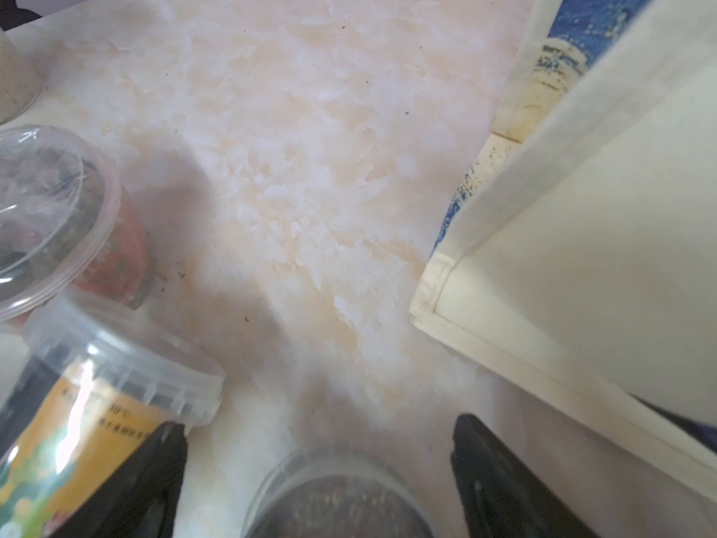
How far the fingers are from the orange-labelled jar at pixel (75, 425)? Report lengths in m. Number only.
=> 0.070
